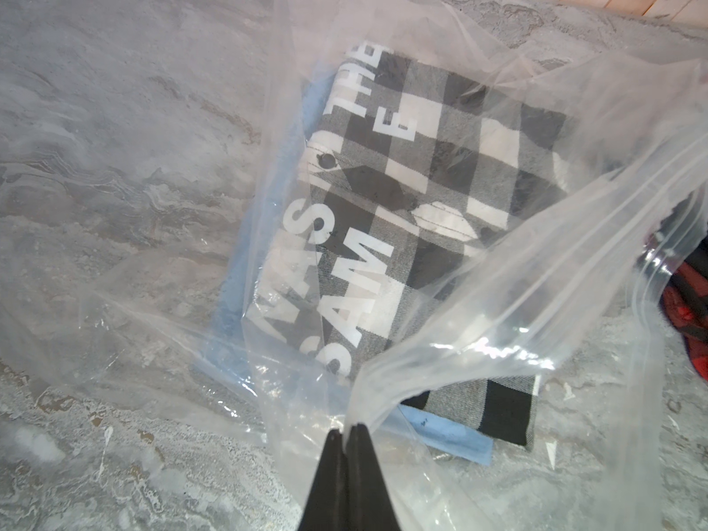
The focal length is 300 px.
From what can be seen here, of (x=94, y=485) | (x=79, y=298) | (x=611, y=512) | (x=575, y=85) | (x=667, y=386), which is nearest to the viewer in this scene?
(x=94, y=485)

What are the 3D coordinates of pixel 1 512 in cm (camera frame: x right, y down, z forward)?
(-21.2, 13.9, 17.1)

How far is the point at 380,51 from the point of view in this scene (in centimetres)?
31.2

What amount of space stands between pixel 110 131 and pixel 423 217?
0.272m

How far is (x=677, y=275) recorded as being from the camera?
0.282 m

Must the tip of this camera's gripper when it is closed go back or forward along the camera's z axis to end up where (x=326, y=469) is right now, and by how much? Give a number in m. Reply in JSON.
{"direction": "back", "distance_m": 0.021}

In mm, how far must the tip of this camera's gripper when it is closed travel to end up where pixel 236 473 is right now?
150

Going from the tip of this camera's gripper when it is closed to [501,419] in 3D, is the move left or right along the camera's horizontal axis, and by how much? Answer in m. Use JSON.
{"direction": "right", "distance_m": 0.111}

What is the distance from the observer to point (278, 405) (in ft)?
0.691

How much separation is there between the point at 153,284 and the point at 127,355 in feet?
0.161

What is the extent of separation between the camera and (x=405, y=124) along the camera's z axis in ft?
0.946

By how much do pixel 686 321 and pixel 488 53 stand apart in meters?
0.317

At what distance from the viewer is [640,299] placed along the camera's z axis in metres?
0.287

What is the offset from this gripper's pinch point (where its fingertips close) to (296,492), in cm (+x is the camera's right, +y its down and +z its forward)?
(-3.7, 9.2, 10.4)

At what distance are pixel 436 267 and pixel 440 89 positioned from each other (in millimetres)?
184

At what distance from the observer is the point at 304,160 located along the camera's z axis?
0.266 metres

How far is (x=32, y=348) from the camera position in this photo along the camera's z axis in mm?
196

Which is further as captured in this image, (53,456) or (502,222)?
(502,222)

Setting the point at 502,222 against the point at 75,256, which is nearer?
the point at 75,256

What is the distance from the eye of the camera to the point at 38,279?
0.208 metres

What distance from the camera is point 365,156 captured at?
0.272 meters

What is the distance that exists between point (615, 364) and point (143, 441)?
0.378m

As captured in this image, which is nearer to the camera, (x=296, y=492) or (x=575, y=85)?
(x=296, y=492)

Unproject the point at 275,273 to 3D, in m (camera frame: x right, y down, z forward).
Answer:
(-0.063, 0.006, 0.235)

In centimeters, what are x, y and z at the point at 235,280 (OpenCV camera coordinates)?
(-9.3, 1.1, 23.0)

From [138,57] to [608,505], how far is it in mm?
531

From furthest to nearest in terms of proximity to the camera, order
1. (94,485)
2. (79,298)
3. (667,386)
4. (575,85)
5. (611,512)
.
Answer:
(575,85) → (667,386) → (611,512) → (79,298) → (94,485)
